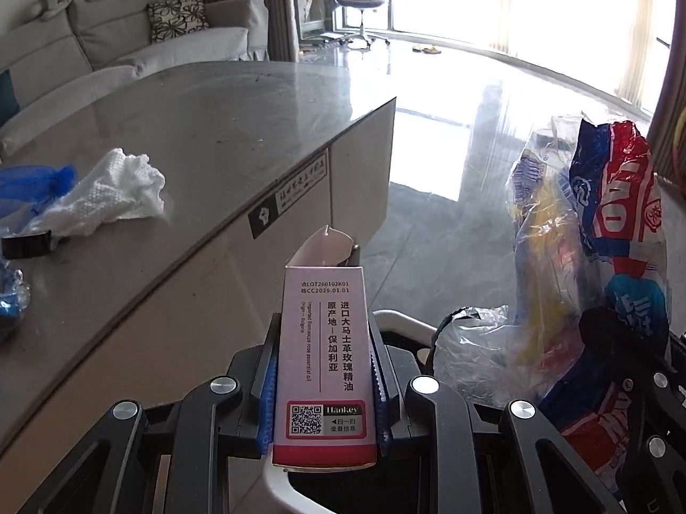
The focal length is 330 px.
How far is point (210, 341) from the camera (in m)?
0.272
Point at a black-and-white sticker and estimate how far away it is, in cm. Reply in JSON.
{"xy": [302, 180], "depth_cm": 30.5}
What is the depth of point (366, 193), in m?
0.460
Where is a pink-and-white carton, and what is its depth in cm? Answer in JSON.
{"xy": [323, 398], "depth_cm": 8.1}
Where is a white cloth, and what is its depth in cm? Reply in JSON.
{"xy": [123, 188], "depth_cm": 24.8}
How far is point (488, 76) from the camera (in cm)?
205.1
